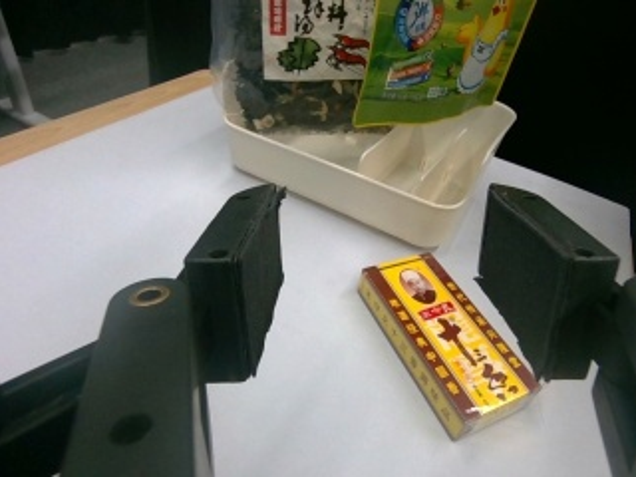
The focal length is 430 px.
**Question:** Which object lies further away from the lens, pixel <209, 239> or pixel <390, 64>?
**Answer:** Pixel <390, 64>

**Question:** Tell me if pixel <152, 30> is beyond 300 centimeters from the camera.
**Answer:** No

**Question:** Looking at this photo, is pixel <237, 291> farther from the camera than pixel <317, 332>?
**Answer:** No

